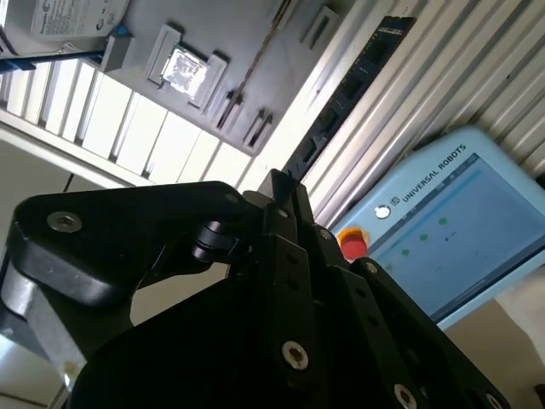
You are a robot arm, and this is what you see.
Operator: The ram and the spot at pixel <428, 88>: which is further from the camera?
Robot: The spot at pixel <428, 88>.
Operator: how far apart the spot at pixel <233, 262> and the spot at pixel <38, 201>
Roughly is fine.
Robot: Around 2 in.
